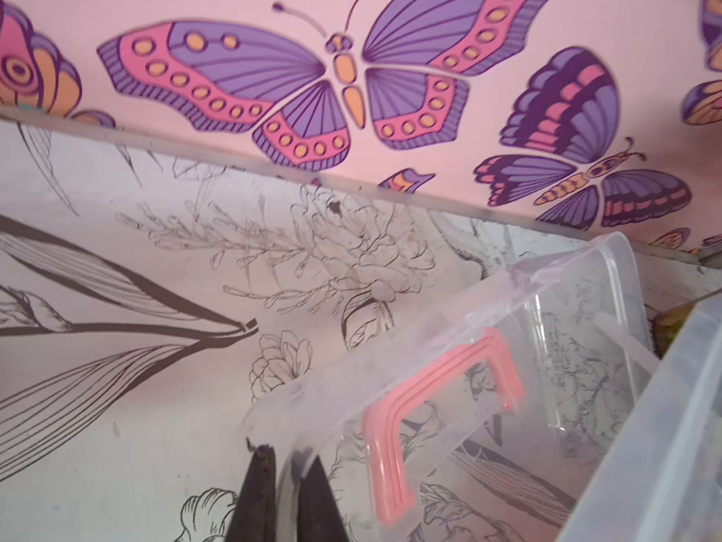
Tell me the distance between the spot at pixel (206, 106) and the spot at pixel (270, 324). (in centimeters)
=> Roughly 17.5 centimeters
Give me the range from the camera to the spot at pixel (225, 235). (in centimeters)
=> Roughly 25.2 centimeters
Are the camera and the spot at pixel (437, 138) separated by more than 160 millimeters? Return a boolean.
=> True
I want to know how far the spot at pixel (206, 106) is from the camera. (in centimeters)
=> Roughly 27.2 centimeters
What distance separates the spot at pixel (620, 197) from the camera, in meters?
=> Roughly 0.519 meters
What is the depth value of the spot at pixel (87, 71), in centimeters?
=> Roughly 22.6 centimeters
